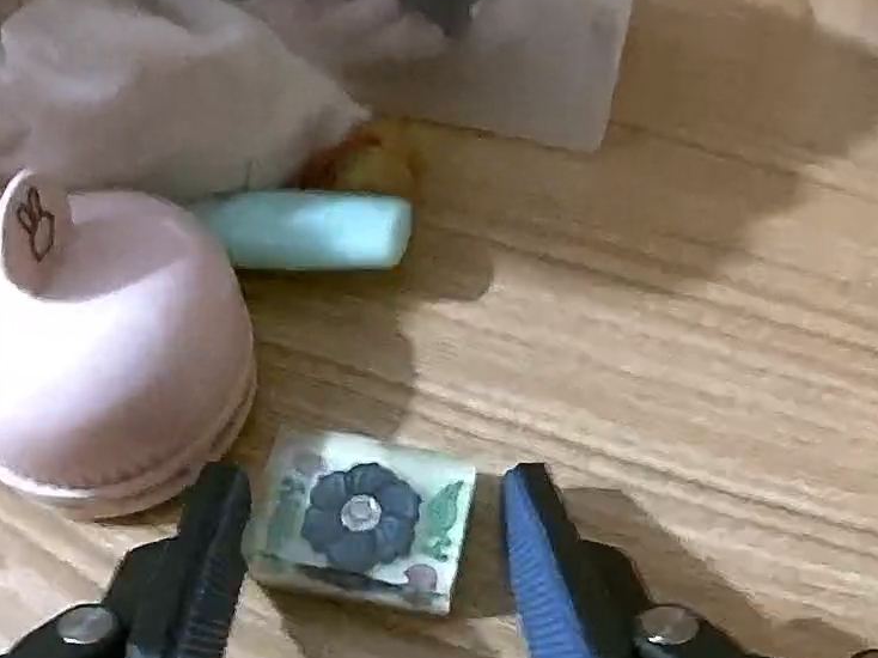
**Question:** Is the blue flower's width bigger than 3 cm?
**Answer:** no

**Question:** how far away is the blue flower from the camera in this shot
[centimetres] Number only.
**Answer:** 11.8

